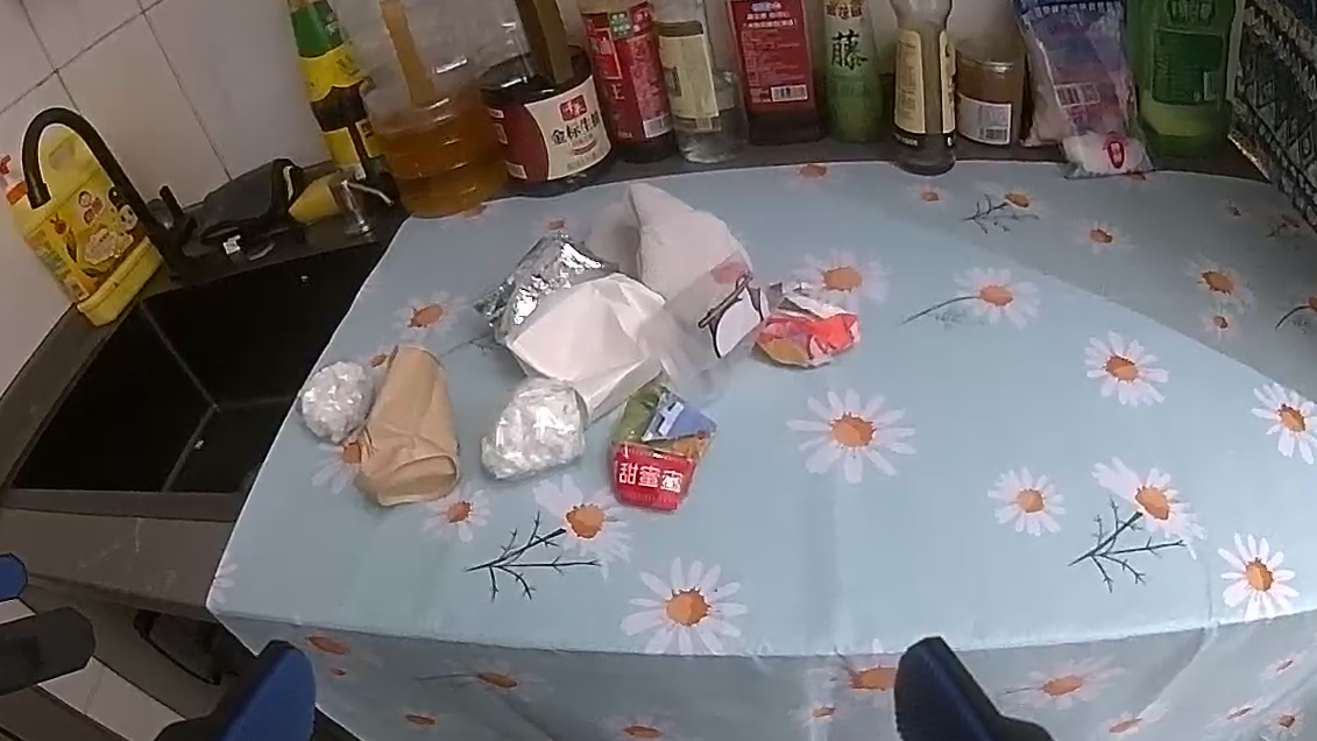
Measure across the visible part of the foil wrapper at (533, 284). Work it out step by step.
Real span ≈ 7.8 cm
Edge pixels: (485, 318), (582, 250)
Span in pixels = √((582 − 485)² + (318 − 250)²) = 118 px
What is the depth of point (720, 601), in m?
0.321
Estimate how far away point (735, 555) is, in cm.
33.5
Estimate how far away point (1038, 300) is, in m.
0.394
